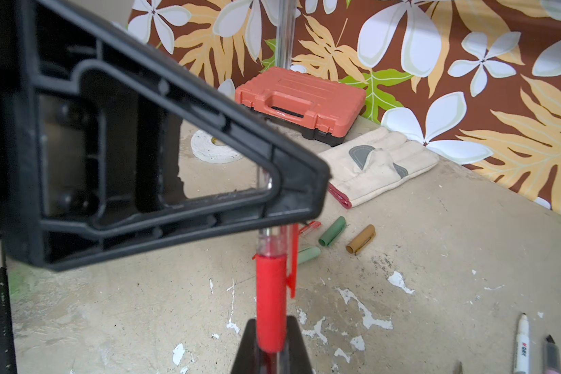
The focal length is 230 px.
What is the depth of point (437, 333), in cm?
25.7
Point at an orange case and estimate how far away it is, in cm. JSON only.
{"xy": [320, 104], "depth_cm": 48.2}
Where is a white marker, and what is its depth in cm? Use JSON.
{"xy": [520, 371], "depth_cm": 22.9}
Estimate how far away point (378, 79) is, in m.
0.554
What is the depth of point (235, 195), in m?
0.065
